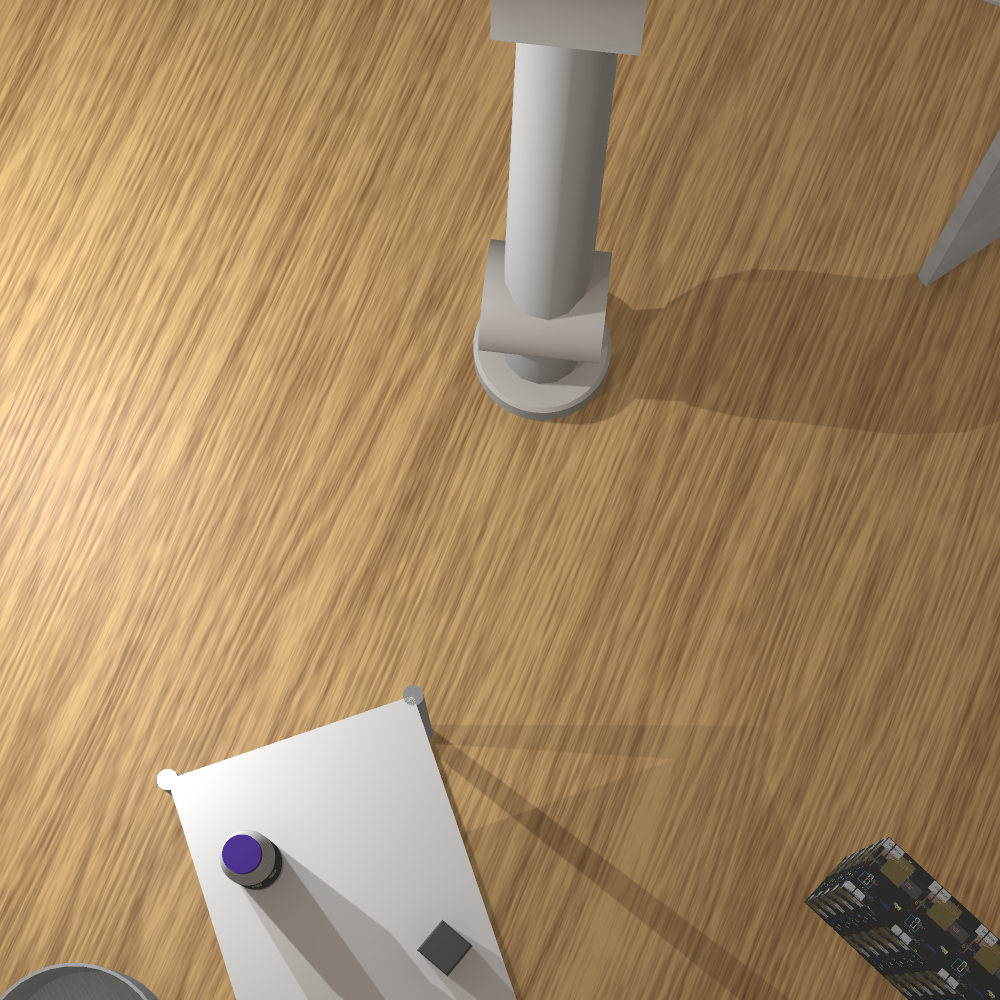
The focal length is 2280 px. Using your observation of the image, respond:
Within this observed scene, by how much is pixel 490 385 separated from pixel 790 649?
385mm

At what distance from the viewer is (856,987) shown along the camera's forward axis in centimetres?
212.1

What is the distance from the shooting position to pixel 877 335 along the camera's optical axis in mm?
2262

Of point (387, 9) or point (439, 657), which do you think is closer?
point (439, 657)

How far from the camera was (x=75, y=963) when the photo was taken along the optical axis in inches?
80.04

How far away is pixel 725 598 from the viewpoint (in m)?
2.203

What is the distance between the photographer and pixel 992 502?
222.4 centimetres

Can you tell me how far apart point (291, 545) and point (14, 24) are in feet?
2.030

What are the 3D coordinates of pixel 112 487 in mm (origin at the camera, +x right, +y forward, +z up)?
(-378, 2227, 12)

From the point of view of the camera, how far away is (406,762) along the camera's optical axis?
74.95 inches

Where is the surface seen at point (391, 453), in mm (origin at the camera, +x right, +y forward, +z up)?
(-106, 2235, 46)

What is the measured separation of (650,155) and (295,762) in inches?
30.11

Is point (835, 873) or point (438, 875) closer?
point (438, 875)

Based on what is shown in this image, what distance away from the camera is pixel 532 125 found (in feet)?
5.895

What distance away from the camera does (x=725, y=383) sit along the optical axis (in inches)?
88.61

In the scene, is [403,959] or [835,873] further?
[835,873]

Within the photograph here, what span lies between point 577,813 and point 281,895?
377 millimetres
